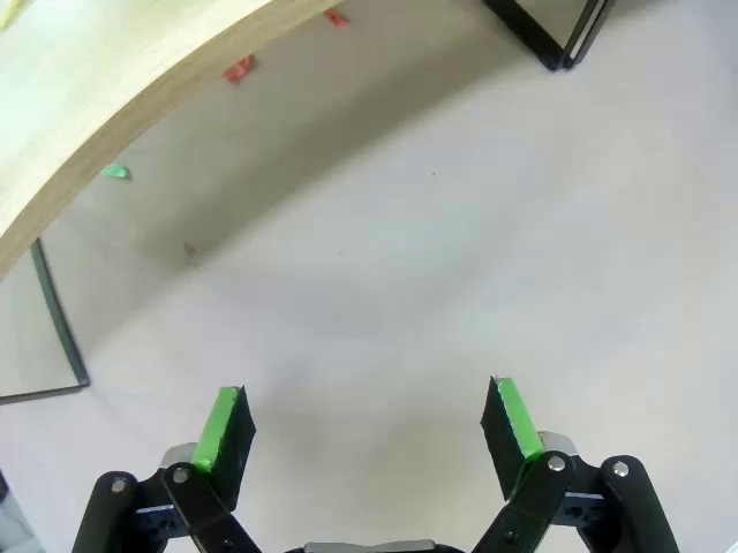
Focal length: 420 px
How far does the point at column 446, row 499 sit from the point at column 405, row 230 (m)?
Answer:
Approx. 0.16 meters.
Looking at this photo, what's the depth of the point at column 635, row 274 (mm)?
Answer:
Approx. 223 millimeters.
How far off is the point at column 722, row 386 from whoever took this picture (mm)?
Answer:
Approx. 210 millimeters.
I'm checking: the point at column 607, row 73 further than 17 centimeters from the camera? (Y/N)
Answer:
Y.
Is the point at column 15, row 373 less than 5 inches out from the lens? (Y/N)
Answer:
N.
